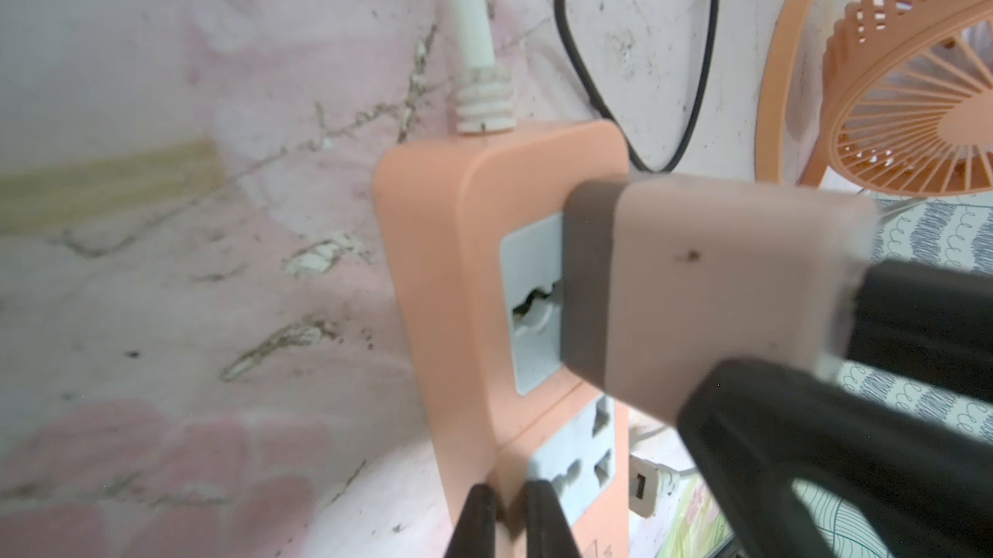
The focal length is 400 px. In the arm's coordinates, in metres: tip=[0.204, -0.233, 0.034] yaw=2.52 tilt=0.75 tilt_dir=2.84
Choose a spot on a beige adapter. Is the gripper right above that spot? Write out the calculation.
Beige adapter: at (712, 288)
Going straight down, the gripper lands at: (447, 448)
Offset right in the image ≈ 0.011 m
Offset up in the image ≈ 0.056 m
Image right, in the arm's axes = (cos(yaw), sin(yaw)) = (cos(2.52), sin(2.52)) = (-0.813, 0.582)
Image up, in the arm's axes = (-sin(yaw), cos(yaw)) = (-0.582, -0.813)
Move = offset right × image right + offset up × image up = 0.011 × (-0.813, 0.582) + 0.056 × (-0.582, -0.813) = (-0.042, -0.039) m
Target = tip + move = (0.204, -0.233) + (-0.042, -0.039) = (0.162, -0.272) m
Distance to move = √((-0.042)² + (-0.039)²) = 0.057 m
Lined up (within 0.02 m)? 0.057 ≥ 0.02, so no
